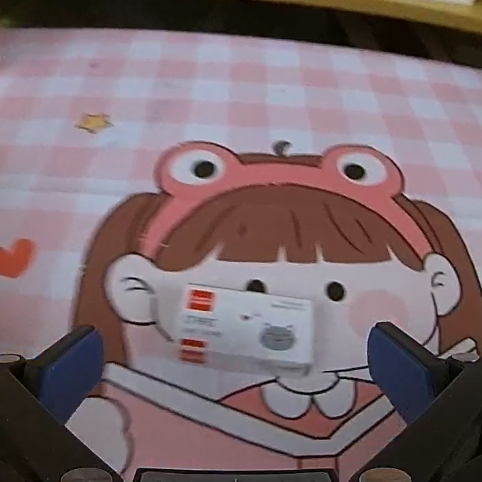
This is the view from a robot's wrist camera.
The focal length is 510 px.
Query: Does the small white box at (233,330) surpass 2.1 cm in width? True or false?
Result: True.
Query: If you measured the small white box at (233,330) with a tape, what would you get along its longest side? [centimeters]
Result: 5.3
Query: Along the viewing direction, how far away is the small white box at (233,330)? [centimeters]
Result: 19.3
